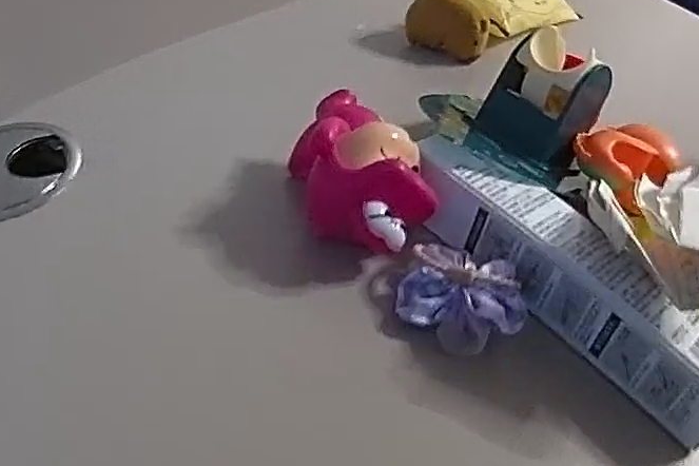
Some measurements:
the purple scrunchie width estimate	4.2 cm
